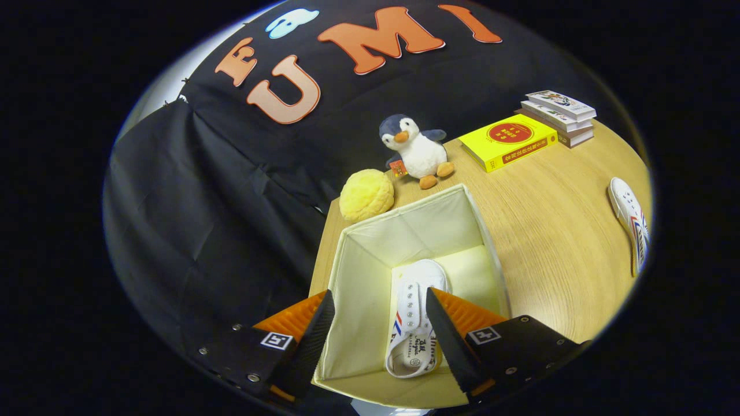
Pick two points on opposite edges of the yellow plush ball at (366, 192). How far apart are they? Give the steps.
Real size ≈ 15.7 cm
Opposite edges: (339, 203), (392, 184)
Apparent size = sqrt((392 - 339)^2 + (203 - 184)^2) = 56 px
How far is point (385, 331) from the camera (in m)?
0.256
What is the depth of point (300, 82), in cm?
48.8
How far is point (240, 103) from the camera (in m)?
0.519
